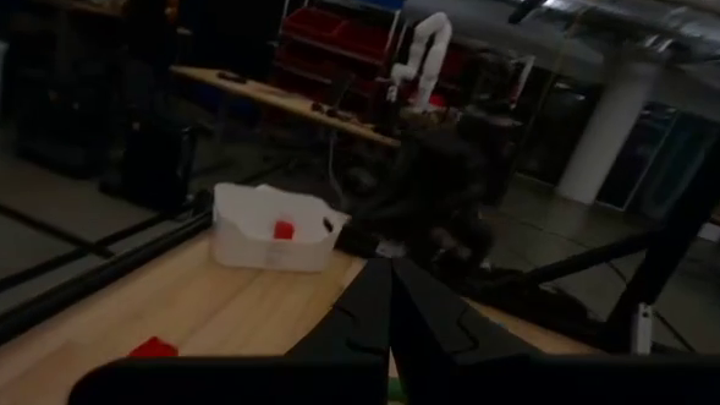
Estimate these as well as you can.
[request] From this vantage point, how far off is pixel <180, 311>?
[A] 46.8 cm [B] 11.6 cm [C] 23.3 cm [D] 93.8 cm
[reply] [A]
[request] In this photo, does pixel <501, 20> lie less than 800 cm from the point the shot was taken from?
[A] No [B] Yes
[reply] [B]
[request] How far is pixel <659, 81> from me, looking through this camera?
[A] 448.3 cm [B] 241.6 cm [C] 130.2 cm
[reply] [A]
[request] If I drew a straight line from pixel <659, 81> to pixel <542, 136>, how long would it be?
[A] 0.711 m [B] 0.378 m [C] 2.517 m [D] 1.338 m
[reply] [D]
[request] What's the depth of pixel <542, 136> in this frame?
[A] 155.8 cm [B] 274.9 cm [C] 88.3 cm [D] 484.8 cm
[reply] [D]
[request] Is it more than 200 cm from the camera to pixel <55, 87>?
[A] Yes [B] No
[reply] [A]
